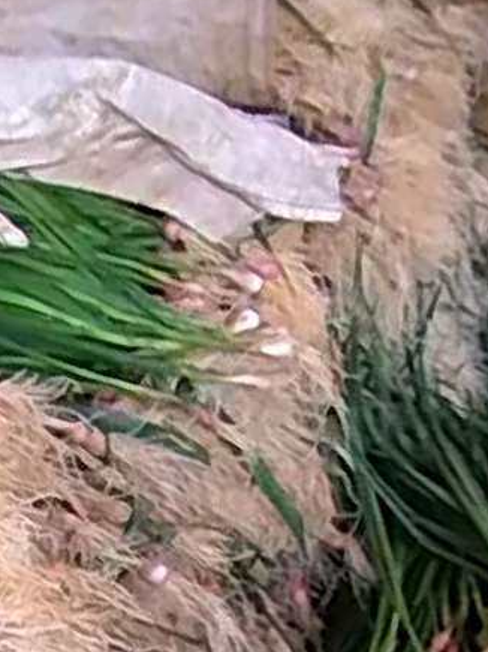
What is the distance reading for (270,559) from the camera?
2.831ft

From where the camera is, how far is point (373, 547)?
0.903m

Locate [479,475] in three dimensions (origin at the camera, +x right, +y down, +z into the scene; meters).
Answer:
(0.200, 0.128, 0.937)

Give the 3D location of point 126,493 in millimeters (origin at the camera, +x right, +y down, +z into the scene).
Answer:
(-83, 118, 760)

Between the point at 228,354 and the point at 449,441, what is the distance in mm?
269

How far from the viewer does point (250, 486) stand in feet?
2.726

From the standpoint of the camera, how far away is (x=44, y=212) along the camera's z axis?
86.0 cm

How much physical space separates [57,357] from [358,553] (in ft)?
1.010

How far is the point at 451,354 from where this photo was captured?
53.57 inches

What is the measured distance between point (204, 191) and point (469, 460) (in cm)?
32.8

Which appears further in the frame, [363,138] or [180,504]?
[363,138]

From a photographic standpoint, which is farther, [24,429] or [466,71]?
[466,71]

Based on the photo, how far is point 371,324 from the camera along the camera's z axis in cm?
96.4

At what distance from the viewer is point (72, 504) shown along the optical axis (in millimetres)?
700

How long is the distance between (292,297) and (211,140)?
0.151m

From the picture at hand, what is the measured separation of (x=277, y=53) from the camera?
2.928ft

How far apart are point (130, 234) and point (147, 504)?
221 mm

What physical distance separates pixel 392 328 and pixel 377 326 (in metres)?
0.022

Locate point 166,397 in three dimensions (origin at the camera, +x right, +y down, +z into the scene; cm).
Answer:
(-5.6, 5.2, 78.7)

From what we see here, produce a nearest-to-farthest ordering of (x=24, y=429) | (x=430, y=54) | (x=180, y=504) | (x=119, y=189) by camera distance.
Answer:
(x=24, y=429) → (x=180, y=504) → (x=119, y=189) → (x=430, y=54)

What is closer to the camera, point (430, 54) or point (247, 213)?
point (247, 213)

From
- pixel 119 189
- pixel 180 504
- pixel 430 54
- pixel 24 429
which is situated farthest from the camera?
pixel 430 54

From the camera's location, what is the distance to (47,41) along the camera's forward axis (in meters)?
0.927
